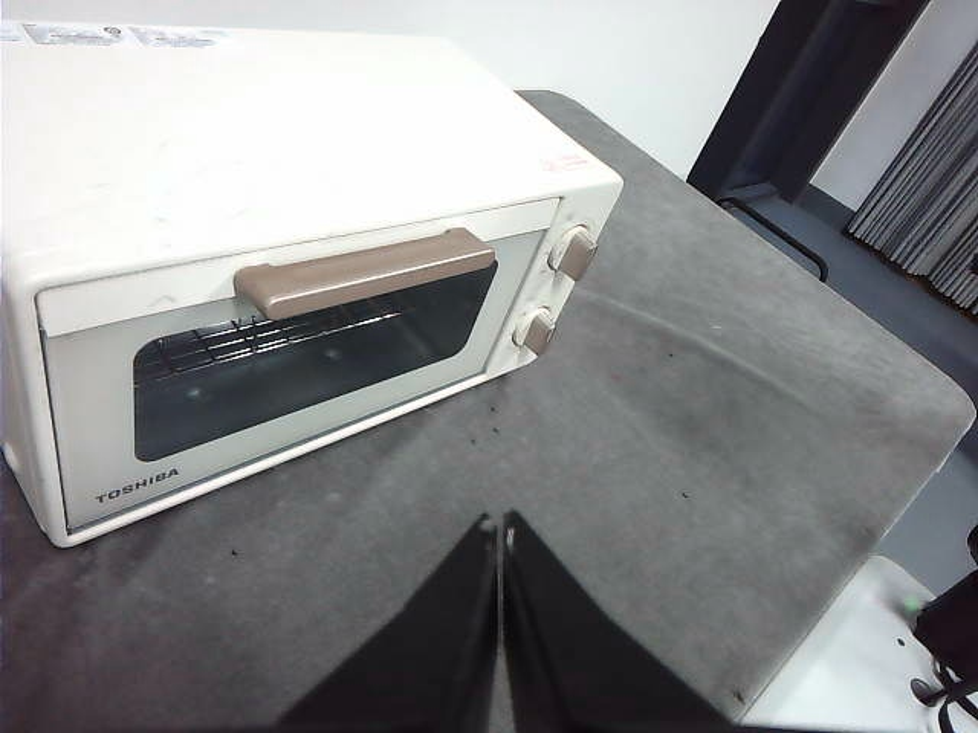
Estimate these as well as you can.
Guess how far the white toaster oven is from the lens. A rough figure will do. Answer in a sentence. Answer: Along the camera's viewing axis, the white toaster oven is 30 centimeters out.
